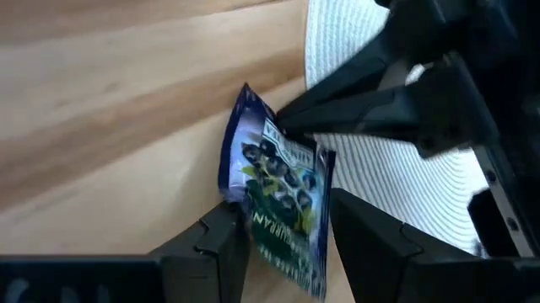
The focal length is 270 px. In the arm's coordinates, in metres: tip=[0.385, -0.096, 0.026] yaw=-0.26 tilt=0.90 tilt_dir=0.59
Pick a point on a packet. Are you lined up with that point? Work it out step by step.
Packet: pixel (283, 202)
Where the gripper would land, going straight down: (284, 202)
Error right in the image ≈ 0.000 m
Error up in the image ≈ 0.000 m
Image right, in the arm's axes = (cos(yaw), sin(yaw)) = (cos(-0.26), sin(-0.26)) = (0.966, -0.257)
Image up, in the arm's axes = (-sin(yaw), cos(yaw)) = (0.257, 0.966)
Move = error right × image right + error up × image up = 0.000 × (0.966, -0.257) + 0.000 × (0.257, 0.966) = (0.000, 0.000) m
Goal = tip + move = (0.385, -0.096) + (0.000, 0.000) = (0.385, -0.096) m
Distance to move = √(0.000² + 0.000²) = 0.000 m
Lined up (within 0.02 m)? 0.000 < 0.02, so yes
